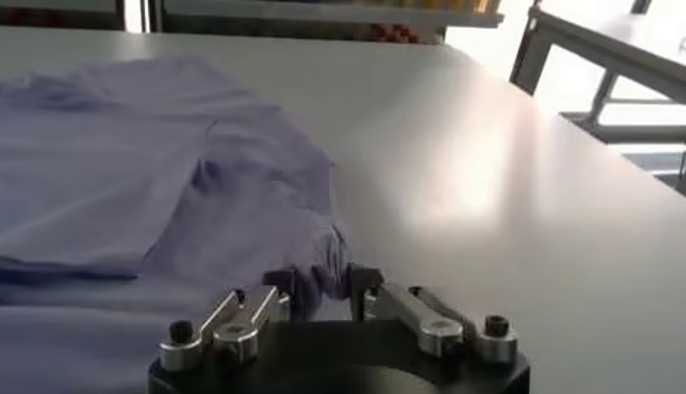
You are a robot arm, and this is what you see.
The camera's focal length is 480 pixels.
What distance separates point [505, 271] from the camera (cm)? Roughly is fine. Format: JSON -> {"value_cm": 31}
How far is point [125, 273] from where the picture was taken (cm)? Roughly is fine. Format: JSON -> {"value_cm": 26}
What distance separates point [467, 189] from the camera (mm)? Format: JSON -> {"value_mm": 382}
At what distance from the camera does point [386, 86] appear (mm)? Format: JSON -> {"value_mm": 545}
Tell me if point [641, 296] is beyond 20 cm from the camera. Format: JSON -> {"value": true}
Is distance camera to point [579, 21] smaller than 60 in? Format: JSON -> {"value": true}
